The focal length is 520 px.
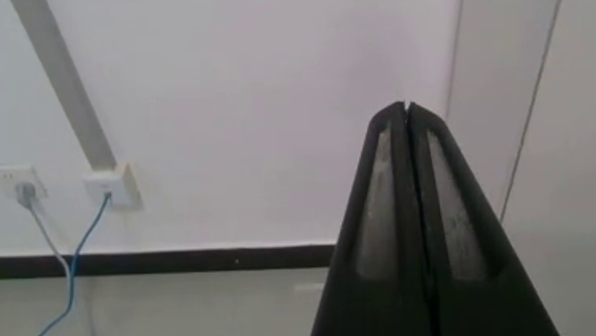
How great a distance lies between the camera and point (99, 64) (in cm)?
71.9

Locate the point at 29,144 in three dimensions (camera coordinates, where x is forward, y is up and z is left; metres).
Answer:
(0.819, 0.037, 0.395)

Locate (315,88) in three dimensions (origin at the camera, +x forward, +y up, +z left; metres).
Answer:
(0.737, 0.113, -0.026)

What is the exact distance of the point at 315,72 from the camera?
0.72 m

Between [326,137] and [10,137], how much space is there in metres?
0.46

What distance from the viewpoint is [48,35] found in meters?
0.68

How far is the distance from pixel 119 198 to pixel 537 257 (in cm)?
63.3

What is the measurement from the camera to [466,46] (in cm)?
61.6

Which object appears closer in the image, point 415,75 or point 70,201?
point 415,75

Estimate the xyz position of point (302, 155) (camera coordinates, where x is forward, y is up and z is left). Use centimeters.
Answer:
(82.5, 2.1, -0.9)

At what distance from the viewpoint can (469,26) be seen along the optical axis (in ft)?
1.97

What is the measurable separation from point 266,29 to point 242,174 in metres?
0.26

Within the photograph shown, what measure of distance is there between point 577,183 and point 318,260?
1.869 feet

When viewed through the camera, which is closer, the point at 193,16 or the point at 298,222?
the point at 193,16

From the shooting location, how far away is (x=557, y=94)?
418 mm

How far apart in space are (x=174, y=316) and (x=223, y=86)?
458mm

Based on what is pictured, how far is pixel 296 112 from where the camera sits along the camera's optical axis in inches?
30.21

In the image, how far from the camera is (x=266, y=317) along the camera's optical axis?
95.4 centimetres

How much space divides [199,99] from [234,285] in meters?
0.40

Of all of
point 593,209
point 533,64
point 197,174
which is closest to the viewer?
point 533,64

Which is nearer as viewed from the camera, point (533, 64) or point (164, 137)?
point (533, 64)

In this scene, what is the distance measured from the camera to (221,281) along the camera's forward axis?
1003 mm

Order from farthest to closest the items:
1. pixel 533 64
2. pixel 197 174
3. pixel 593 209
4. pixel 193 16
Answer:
pixel 197 174
pixel 193 16
pixel 593 209
pixel 533 64
